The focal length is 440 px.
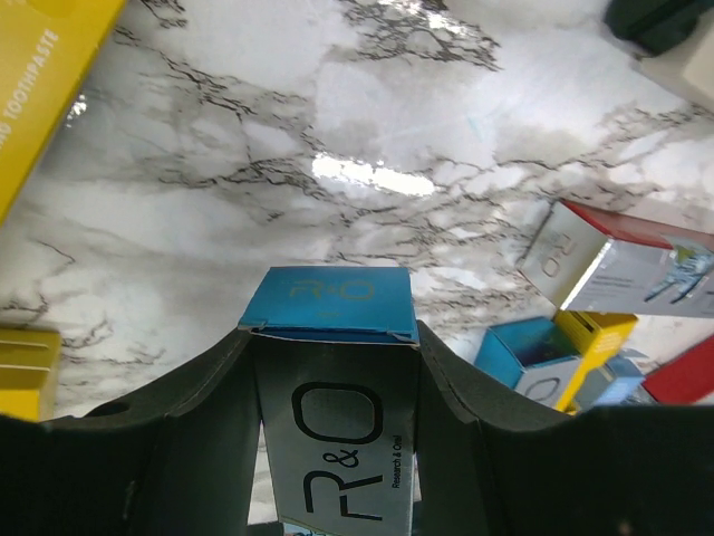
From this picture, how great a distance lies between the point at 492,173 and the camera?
21.6cm

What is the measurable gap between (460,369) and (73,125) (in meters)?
0.149

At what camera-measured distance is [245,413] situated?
0.099 meters

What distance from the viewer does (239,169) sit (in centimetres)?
17.5

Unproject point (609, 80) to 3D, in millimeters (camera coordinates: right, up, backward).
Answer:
(118, 91, -204)

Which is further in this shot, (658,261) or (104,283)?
(658,261)

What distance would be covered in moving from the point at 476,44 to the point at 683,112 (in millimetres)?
138

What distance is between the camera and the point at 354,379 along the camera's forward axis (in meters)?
0.116

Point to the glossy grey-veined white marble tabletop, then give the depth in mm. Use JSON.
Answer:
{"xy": [375, 178], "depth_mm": 197}

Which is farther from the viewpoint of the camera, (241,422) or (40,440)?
(241,422)

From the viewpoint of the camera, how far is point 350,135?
0.595 feet

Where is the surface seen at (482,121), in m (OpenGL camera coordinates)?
(0.055, 0.069, -0.196)

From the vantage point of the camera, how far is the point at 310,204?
0.196 m

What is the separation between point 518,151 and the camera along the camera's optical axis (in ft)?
0.698

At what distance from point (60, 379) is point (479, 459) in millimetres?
226

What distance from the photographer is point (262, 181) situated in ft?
0.596

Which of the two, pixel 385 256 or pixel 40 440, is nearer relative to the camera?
pixel 40 440

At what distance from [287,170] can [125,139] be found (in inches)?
2.37
